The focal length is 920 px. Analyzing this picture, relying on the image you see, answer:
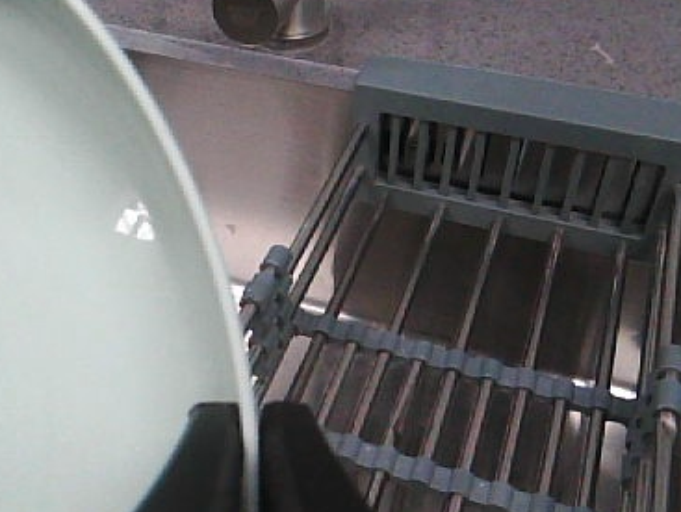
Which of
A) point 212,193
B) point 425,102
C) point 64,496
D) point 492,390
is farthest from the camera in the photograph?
point 212,193

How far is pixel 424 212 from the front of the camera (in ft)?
1.915

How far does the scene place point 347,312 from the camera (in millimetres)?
540

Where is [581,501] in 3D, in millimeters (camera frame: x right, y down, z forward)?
(108, 111, 430)

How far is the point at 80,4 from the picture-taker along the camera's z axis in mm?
123

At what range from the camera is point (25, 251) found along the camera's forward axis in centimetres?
14.4

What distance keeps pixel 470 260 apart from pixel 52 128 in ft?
1.441

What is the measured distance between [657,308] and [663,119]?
116 millimetres

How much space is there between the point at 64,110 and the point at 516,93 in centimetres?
42.8

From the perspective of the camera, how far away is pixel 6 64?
14.3cm

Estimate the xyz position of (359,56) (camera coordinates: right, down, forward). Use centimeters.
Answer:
(1.1, -12.4, 57.2)

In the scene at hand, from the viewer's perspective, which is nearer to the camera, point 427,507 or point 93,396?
point 93,396

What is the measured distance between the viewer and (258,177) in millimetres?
625

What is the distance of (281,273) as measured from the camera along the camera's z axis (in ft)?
1.451

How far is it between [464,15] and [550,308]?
208mm

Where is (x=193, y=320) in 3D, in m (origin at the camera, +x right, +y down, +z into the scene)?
(-0.022, 0.010, 0.138)

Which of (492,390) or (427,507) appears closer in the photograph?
(427,507)

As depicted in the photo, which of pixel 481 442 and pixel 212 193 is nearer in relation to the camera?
pixel 481 442

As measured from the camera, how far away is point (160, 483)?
92mm

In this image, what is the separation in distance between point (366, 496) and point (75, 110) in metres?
0.327

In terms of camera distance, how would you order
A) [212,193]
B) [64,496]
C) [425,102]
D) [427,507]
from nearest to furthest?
[64,496] < [427,507] < [425,102] < [212,193]

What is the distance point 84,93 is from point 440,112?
41.6cm

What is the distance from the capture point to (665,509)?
0.355 m
